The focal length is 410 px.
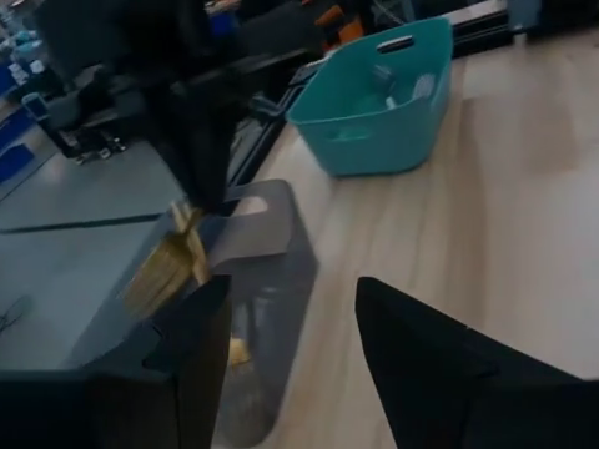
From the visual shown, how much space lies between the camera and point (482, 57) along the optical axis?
532 mm

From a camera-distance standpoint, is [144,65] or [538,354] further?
[538,354]

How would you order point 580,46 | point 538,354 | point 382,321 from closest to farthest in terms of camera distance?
point 382,321 → point 538,354 → point 580,46

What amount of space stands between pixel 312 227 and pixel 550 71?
30.6cm

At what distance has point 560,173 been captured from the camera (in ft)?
1.114

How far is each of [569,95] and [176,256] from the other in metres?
0.402

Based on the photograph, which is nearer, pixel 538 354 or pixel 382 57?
pixel 538 354

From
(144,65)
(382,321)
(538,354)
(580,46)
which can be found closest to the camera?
(382,321)

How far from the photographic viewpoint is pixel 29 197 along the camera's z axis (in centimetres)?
380.8

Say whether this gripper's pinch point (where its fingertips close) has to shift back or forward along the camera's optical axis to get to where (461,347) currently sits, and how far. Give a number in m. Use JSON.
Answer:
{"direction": "back", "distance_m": 0.041}

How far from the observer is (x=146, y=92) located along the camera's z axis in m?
0.223

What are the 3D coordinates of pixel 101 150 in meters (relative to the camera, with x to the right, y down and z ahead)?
(-1.953, -0.732, 3.824)

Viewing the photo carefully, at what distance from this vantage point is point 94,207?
2.997 meters

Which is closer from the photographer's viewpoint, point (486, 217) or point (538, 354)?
point (538, 354)

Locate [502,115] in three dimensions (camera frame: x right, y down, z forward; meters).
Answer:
(0.203, -0.110, 0.426)

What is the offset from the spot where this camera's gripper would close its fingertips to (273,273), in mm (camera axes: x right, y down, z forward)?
(-25, 26, 266)

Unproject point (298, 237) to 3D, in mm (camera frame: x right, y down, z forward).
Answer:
(-1, 11, 340)

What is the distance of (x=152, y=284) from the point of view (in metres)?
0.352

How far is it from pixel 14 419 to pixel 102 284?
7.622ft

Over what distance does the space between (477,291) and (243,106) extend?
20.0cm

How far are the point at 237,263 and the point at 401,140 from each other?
19.8 cm

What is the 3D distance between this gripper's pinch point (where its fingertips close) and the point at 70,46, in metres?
0.167

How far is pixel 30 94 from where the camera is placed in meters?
3.397

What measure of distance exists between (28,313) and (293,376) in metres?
2.462

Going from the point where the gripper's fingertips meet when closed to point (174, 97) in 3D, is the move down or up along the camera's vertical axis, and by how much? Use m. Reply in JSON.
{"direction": "up", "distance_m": 0.093}

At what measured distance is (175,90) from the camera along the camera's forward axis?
0.224 metres

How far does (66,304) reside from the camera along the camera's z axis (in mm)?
2074
